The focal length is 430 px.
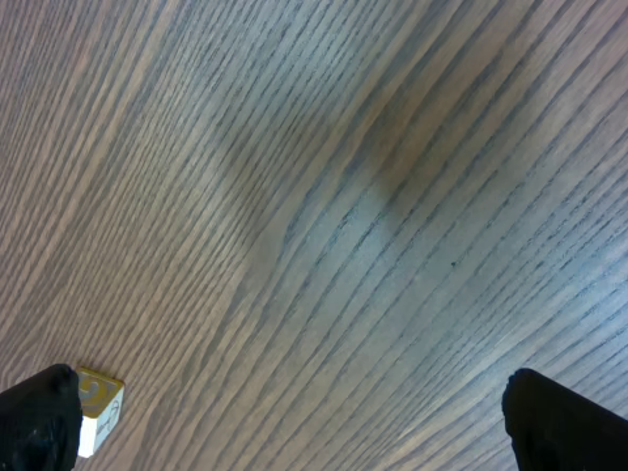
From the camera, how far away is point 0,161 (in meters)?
0.207

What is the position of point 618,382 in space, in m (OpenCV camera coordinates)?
(0.145, 0.071, 0.206)

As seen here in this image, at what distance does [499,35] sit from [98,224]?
7.86 inches

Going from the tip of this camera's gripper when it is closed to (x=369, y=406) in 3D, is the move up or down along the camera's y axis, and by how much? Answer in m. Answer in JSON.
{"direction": "down", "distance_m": 0.057}

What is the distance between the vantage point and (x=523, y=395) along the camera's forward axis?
0.088 metres

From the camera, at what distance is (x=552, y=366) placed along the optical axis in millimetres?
207

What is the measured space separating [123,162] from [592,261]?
0.217m

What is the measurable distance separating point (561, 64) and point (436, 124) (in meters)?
0.050

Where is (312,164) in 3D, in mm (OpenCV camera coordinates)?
(-1, -31, 188)

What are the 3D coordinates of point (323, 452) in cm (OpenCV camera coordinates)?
(0.5, 12.5, 24.5)

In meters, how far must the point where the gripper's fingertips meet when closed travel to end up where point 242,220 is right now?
0.119

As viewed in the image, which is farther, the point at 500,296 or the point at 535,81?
the point at 500,296

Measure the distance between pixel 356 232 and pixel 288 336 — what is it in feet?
0.223

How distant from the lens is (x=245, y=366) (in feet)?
0.758

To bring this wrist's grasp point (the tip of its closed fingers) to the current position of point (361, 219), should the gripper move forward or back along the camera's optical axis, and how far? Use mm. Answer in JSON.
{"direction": "forward", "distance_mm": 99}

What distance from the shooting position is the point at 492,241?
190 mm

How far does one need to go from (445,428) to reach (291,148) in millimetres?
168

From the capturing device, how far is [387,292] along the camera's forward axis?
0.671 feet

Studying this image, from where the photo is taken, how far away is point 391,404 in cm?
22.7

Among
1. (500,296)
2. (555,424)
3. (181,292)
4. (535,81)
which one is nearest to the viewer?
(555,424)

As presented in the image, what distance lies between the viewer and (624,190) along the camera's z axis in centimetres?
17.5

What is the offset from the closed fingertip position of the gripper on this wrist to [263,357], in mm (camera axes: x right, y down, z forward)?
(-24, 31, 132)

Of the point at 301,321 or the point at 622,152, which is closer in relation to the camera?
the point at 622,152

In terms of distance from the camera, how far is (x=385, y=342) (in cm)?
21.4

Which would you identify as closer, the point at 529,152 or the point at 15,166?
the point at 529,152

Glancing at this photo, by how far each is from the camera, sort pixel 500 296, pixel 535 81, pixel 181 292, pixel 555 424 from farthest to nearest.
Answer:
pixel 181 292 → pixel 500 296 → pixel 535 81 → pixel 555 424

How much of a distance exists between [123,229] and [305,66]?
0.395 ft
